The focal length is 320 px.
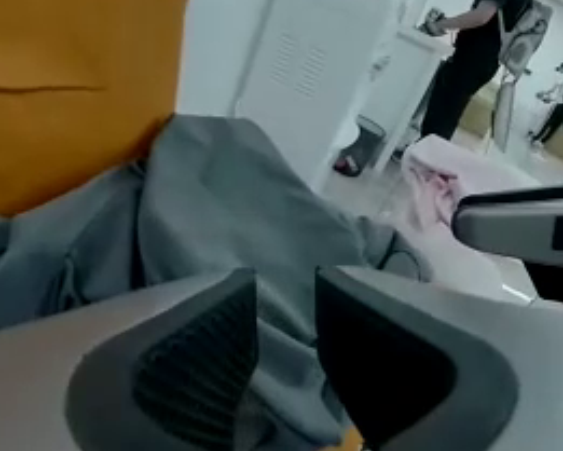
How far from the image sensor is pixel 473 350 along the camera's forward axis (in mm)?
61

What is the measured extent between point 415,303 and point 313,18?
2.318 feet

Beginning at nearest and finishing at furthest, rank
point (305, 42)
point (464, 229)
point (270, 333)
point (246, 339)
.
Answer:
point (246, 339) → point (464, 229) → point (270, 333) → point (305, 42)

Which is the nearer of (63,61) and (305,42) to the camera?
(63,61)

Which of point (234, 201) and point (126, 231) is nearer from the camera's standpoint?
point (126, 231)

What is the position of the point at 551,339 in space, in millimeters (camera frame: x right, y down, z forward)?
(51, 26, 56)

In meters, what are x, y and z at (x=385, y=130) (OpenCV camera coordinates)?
(0.562, -0.487, 1.651)

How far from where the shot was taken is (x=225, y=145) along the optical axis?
0.341 m

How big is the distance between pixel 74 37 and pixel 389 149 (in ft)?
5.570

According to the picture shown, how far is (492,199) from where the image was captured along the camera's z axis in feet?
0.630

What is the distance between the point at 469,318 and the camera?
0.072 meters

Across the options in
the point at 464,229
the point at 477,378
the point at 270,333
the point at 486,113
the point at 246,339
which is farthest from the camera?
the point at 486,113

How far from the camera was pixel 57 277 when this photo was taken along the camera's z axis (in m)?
0.220

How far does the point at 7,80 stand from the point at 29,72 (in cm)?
1.9

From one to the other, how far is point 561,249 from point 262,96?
0.726 metres

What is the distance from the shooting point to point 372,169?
178.3 cm

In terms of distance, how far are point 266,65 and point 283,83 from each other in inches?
2.45

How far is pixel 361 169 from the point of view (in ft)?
5.550

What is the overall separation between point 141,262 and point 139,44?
21.2cm

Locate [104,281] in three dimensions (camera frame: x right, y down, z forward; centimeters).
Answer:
(-12.4, 4.6, 22.7)

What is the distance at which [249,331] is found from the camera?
0.116 meters

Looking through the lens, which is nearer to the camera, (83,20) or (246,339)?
(246,339)

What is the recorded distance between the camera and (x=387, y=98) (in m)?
1.559
